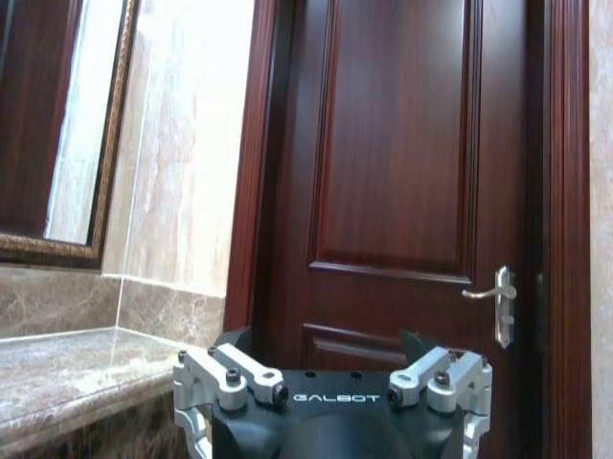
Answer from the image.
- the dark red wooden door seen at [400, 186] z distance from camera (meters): 0.88
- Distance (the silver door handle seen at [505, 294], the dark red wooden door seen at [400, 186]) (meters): 0.33
